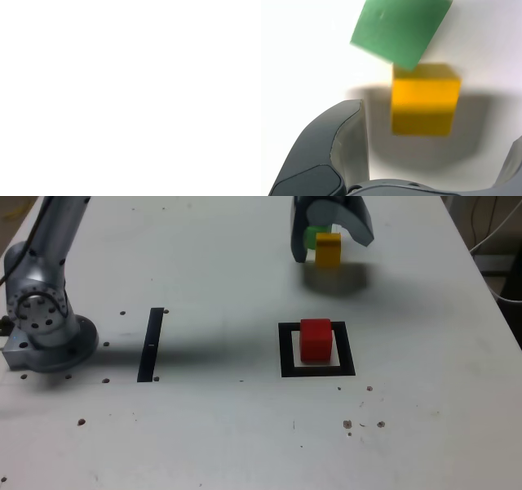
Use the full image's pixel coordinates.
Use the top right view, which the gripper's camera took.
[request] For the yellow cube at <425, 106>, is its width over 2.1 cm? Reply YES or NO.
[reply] YES
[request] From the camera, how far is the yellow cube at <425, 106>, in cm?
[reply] About 12.4 cm from the camera.
